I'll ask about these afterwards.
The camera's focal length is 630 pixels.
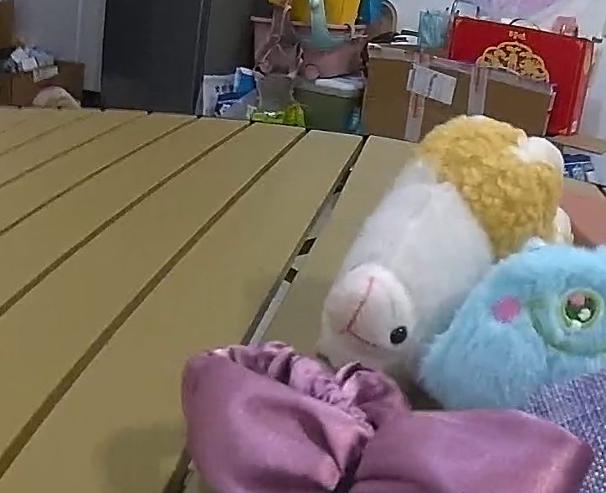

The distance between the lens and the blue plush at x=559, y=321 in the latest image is 17.1 centimeters.
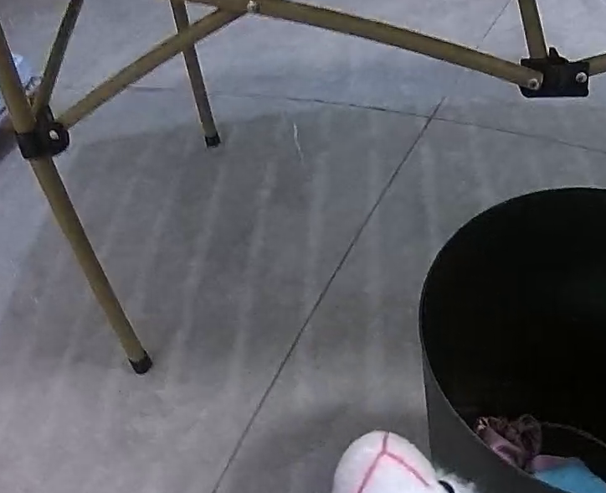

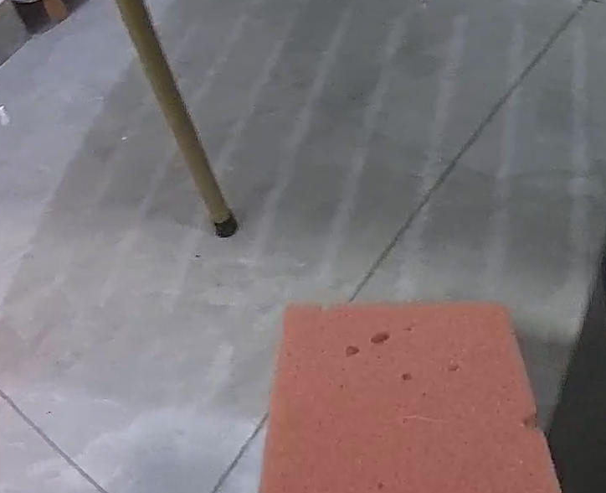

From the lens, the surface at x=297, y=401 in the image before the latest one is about 61.6 centimeters away.
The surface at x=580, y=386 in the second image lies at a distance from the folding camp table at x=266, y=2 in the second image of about 39.9 centimeters.
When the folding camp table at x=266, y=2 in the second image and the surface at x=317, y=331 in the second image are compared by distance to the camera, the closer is the folding camp table at x=266, y=2 in the second image.
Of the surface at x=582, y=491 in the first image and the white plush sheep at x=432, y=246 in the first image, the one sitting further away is the white plush sheep at x=432, y=246 in the first image.
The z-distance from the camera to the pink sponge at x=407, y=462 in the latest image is 13.0 centimeters.
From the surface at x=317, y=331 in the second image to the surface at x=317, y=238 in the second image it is 14.8 centimeters.
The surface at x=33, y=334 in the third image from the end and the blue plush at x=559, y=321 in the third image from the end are 20.9 centimeters apart.
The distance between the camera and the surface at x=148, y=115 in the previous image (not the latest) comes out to 110.1 centimeters.
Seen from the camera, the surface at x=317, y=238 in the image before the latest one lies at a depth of 78.5 centimeters.
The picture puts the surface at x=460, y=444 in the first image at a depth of 11.5 centimeters.
